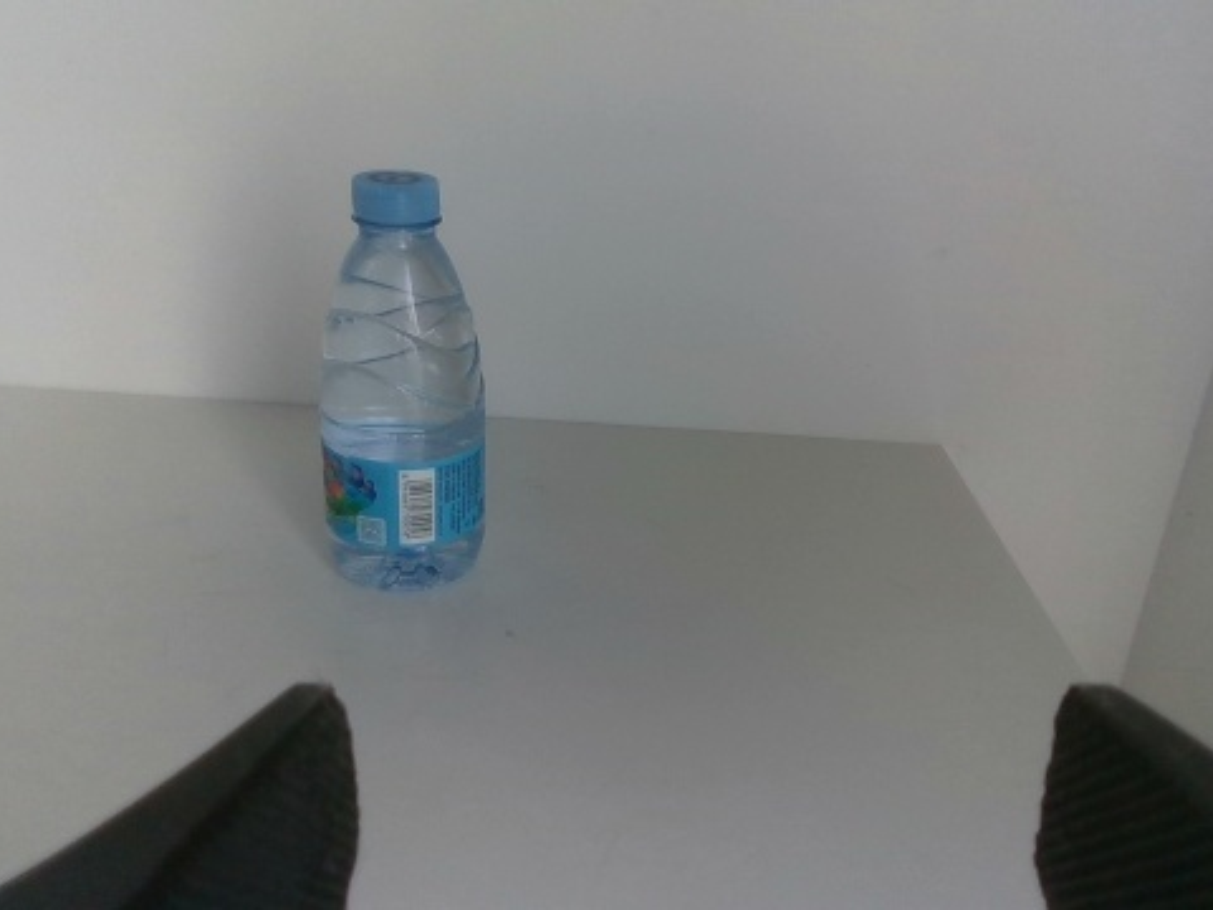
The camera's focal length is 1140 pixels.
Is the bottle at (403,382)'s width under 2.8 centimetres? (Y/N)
N
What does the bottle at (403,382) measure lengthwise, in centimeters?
17.1
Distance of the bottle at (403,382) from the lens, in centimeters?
45.8
